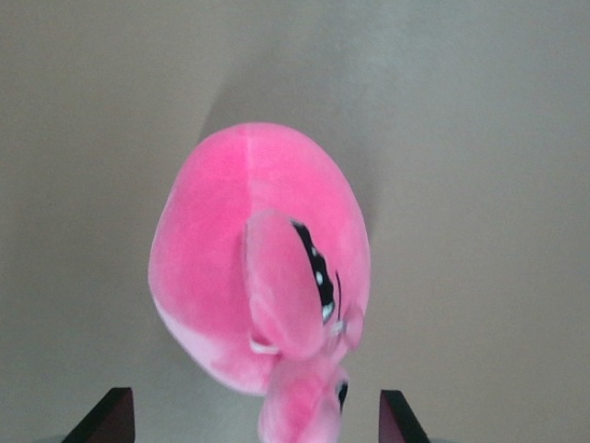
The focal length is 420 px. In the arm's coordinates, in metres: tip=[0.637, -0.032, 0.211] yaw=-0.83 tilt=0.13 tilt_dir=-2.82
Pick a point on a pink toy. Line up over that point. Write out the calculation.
Pink toy: at (261, 253)
Where the gripper would land: (267, 368)
Error right in the image ≈ -0.002 m
Error up in the image ≈ 0.057 m
Image right, in the arm's axes = (cos(yaw), sin(yaw)) = (cos(-0.83), sin(-0.83)) = (0.675, -0.738)
Image up, in the arm's axes = (-sin(yaw), cos(yaw)) = (0.738, 0.675)
Move = error right × image right + error up × image up = -0.002 × (0.675, -0.738) + 0.057 × (0.738, 0.675) = (0.041, 0.040) m
New position = tip + move = (0.637, -0.032) + (0.041, 0.040) = (0.678, 0.008) m
Length of the move = √(0.041² + 0.040²) = 0.057 m
Already lined up (within 0.02 m)? 0.057 ≥ 0.02, so no
